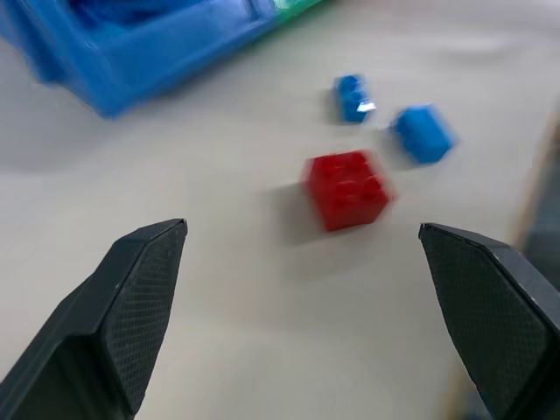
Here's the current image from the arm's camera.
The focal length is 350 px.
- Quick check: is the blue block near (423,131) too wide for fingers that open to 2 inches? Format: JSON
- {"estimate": false}
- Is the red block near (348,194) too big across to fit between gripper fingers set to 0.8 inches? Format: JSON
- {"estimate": true}
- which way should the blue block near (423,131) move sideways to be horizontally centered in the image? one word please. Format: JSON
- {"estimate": "left"}
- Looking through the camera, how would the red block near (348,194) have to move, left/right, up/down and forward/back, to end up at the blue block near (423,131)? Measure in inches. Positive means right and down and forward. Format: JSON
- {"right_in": 2.0, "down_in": -1.5, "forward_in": 1.6}
